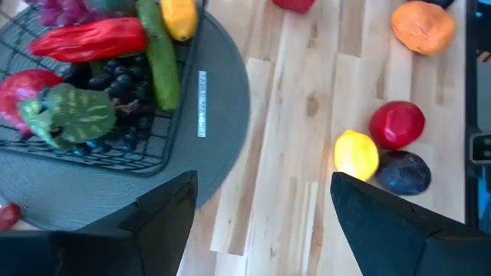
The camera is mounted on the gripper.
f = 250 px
If one sentence says the green cucumber is not left of centre and another says the green cucumber is not right of centre, which sentence is wrong, the first or the second?
the first
Would the basket at pixel (143, 162) be right of centre in a horizontally flipped copy of this image?
yes
If the photo were read like a map with north at the top, which of the red apple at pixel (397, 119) or the green cucumber would be further north?
the green cucumber
Looking from the camera, on which side of the green cucumber would you fail to find the red apple, left or right?
left
Which way, right or left, should the robot turn its wrist to bring the red apple to the middle of the picture?
right
